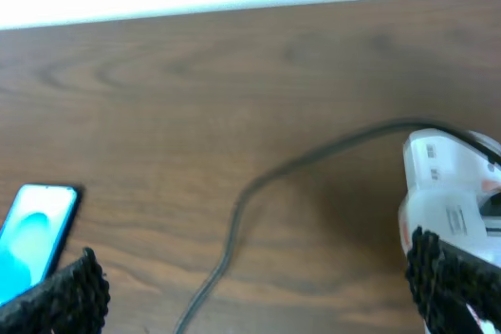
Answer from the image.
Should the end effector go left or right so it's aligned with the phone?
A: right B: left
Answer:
B
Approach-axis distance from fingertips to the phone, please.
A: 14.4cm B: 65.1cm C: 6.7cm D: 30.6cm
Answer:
A
